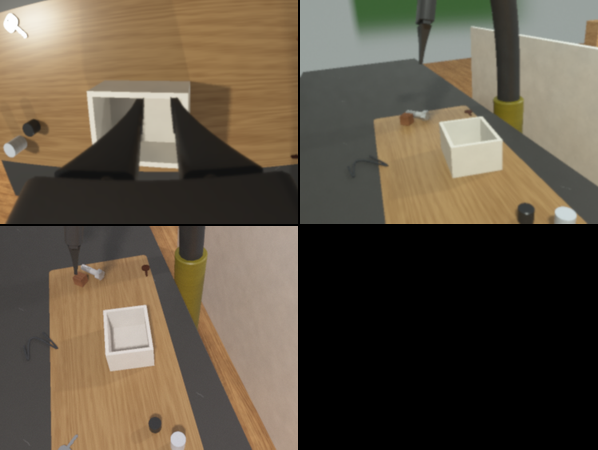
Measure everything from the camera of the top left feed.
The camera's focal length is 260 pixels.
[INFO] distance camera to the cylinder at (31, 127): 0.39 m.
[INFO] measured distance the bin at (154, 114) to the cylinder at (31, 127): 0.20 m.
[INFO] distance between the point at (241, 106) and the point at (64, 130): 0.27 m.
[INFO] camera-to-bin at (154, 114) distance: 0.36 m.
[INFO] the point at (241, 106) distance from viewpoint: 0.34 m.
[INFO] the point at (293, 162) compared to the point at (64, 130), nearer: The point at (293, 162).
